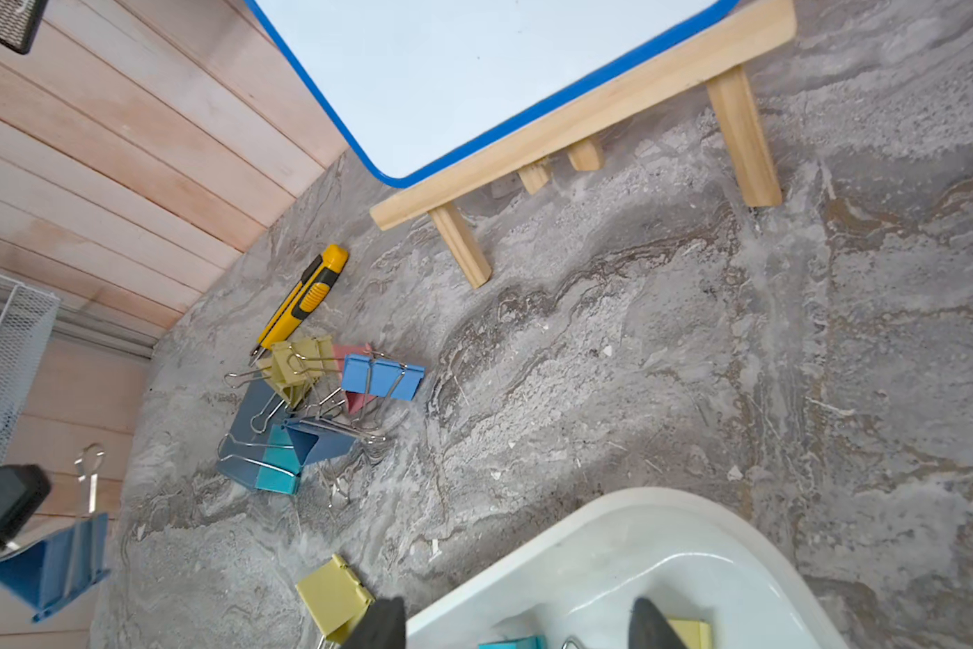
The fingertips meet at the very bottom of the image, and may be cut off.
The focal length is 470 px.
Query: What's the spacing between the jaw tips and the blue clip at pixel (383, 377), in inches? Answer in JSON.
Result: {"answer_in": 10.1}
